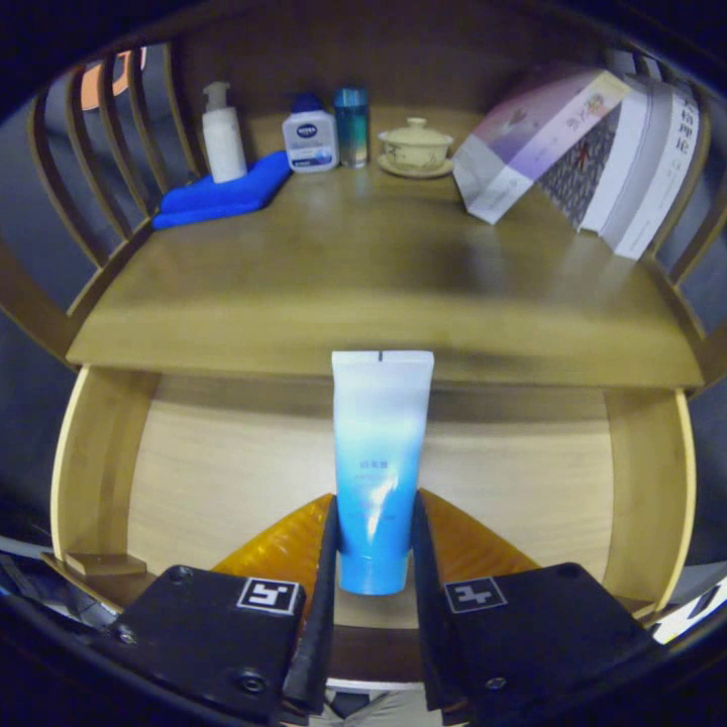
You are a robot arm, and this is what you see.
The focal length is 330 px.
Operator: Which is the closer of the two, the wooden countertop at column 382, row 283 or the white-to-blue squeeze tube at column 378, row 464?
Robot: the white-to-blue squeeze tube
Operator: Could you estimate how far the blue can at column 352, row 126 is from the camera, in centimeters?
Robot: 27.0 cm
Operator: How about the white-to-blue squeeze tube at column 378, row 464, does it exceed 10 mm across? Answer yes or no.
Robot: yes
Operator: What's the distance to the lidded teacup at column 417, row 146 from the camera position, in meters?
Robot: 0.255 m
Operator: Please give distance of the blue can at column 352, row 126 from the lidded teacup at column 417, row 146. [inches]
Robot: 3.7 in
